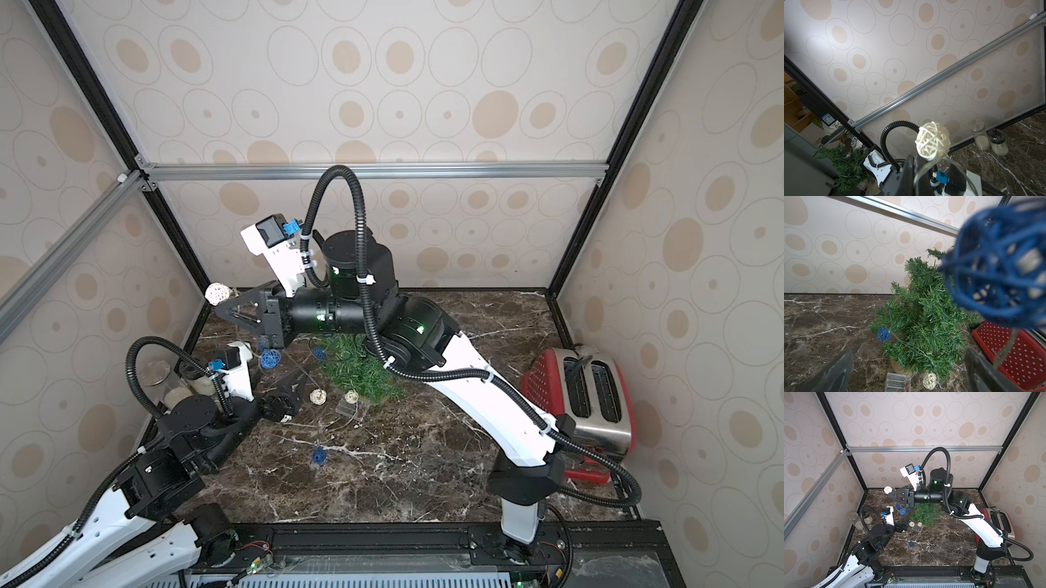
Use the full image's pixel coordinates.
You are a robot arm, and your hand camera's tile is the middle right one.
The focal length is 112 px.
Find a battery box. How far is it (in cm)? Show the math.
Position in the image: (896, 381)
Endpoints: (885, 382), (910, 382)
Size in the image = 910 - 885 = 25 px
Physical size ≈ 7.9 cm
Distance from the camera = focal length * physical size / size in the image = 112 * 7.9 / 25 = 35.4 cm
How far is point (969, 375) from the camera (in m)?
0.09
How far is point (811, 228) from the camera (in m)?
0.43
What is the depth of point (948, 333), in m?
0.20
